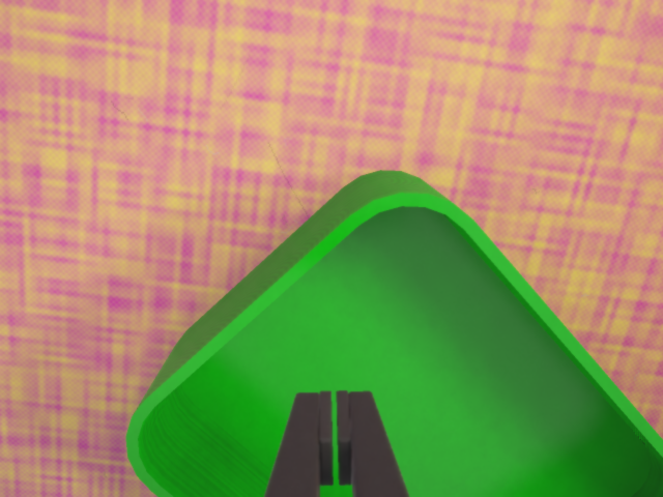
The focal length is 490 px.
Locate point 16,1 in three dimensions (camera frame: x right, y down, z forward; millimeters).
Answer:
(-105, -82, 165)

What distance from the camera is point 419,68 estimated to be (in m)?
0.173

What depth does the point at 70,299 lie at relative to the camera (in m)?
0.195

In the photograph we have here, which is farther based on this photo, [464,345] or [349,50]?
[464,345]

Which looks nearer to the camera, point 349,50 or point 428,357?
point 349,50

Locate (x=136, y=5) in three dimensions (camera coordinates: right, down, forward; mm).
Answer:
(-65, -81, 166)

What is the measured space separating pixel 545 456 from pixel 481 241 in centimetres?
13.0

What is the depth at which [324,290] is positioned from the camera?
192mm

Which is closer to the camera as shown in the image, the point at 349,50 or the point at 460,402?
the point at 349,50

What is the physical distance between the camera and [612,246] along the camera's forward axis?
19.3 cm

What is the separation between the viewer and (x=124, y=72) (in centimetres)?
17.1

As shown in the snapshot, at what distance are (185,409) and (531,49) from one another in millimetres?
187

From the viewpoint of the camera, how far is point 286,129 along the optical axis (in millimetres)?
178

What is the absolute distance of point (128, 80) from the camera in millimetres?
172

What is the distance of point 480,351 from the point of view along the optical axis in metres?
0.201

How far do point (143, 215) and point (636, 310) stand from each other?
0.199 meters

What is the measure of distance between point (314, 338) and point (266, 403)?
0.118 feet
